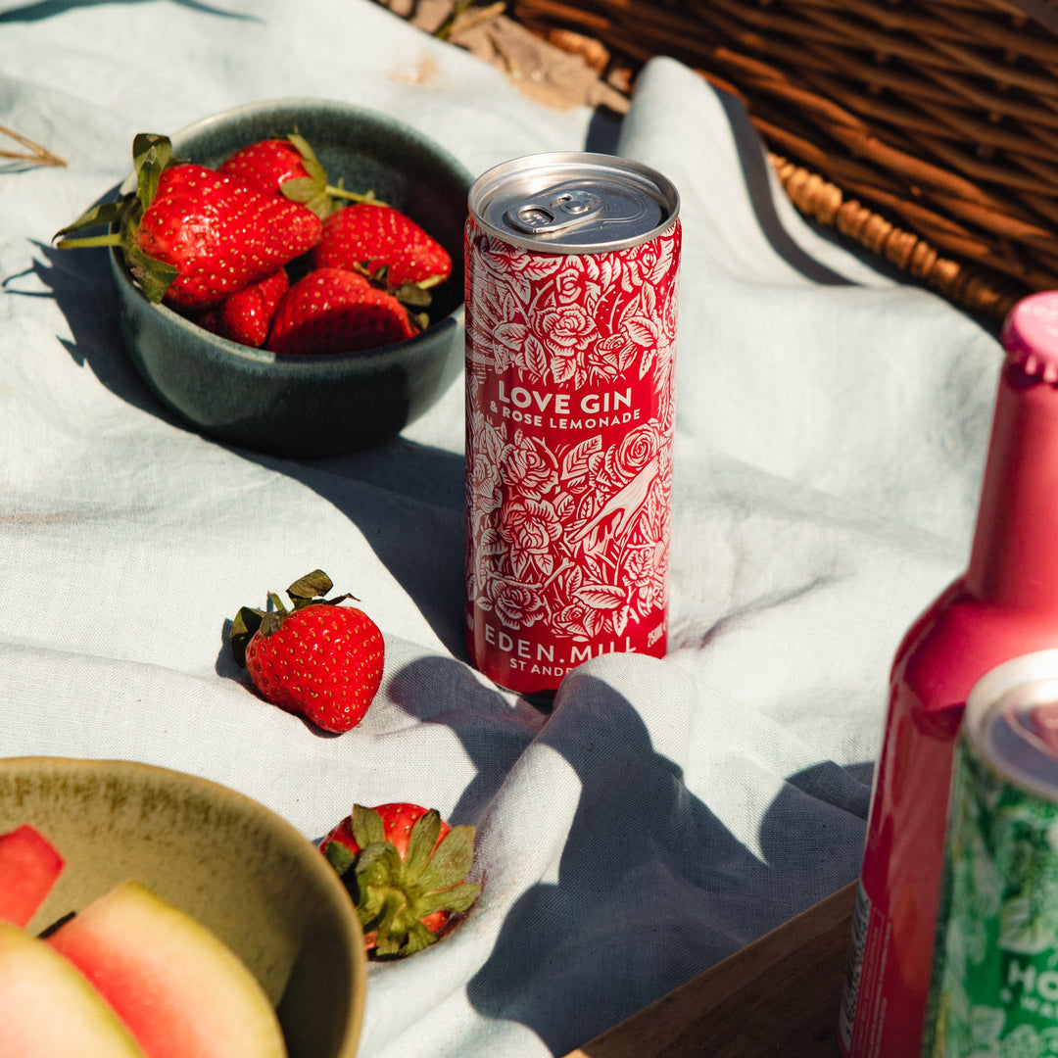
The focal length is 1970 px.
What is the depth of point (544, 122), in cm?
70.2
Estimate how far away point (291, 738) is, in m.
0.484
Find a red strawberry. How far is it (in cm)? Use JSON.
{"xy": [196, 229], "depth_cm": 52.9}
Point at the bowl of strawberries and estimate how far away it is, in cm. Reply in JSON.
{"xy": [289, 274], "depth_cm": 57.9}
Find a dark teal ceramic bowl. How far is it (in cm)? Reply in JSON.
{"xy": [313, 382], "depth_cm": 54.3}
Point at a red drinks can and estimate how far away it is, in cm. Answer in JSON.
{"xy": [567, 411], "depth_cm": 47.7}
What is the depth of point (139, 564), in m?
0.511
